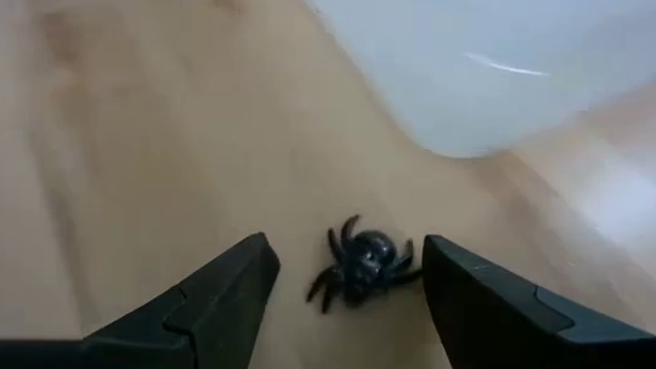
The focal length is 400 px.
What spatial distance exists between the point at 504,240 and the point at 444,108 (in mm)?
50

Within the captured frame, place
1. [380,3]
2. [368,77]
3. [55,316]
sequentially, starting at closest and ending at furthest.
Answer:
[55,316]
[368,77]
[380,3]

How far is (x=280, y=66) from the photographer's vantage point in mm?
144

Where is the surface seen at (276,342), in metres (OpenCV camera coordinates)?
(-0.013, 0.039, 0.096)

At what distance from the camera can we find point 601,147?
0.456ft

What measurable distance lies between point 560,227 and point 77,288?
13.7cm

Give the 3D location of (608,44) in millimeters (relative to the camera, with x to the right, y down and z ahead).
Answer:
(115, -58, 167)

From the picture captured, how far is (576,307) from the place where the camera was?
70 millimetres

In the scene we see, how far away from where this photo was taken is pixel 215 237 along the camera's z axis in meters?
0.11

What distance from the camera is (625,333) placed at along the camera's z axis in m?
0.06

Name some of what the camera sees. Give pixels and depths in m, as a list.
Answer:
- black spider (361, 264): 0.108 m

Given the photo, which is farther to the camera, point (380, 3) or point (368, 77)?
point (380, 3)

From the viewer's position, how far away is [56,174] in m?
0.11

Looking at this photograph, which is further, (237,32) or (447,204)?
(237,32)

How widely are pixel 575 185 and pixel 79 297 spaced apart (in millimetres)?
149

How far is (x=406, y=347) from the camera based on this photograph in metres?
0.10

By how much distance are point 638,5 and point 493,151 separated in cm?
12.0

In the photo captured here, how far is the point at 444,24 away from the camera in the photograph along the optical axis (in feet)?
0.54
